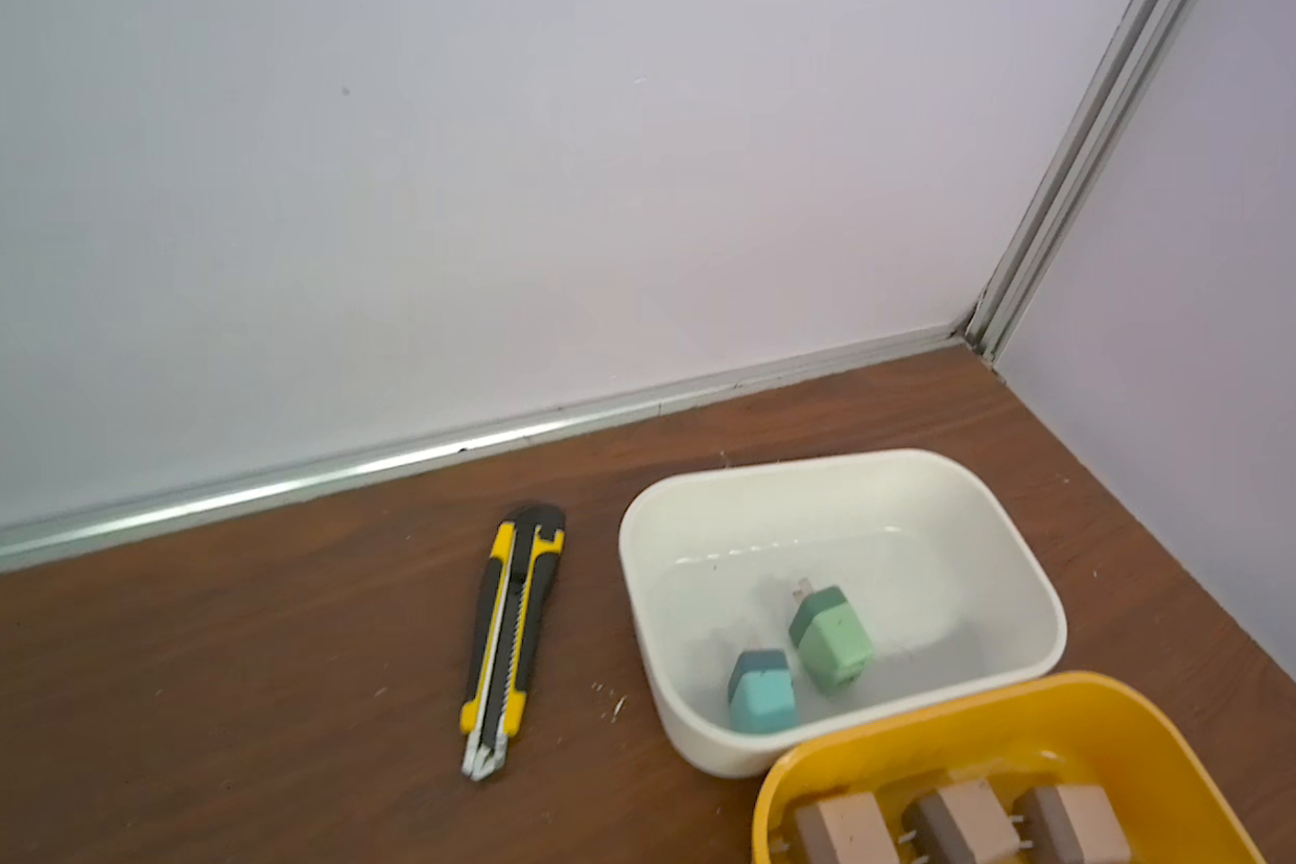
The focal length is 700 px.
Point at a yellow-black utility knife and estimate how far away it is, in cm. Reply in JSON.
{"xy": [529, 539], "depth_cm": 42.6}
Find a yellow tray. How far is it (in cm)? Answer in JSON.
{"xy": [1073, 726], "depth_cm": 40.5}
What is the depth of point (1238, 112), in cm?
50.5
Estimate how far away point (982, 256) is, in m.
0.659
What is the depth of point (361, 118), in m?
0.341
